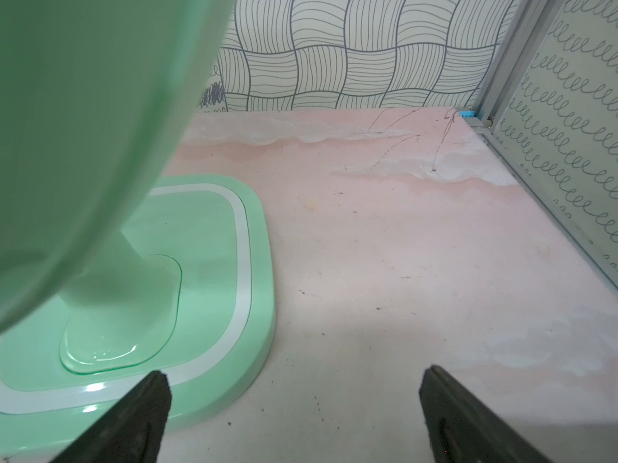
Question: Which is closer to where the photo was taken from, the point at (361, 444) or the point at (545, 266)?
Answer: point at (361, 444)

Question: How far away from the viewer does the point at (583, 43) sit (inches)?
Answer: 12.3

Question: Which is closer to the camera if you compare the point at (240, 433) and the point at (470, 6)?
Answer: point at (240, 433)

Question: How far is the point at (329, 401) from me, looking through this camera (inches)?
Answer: 6.4

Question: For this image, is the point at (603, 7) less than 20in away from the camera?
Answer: Yep.

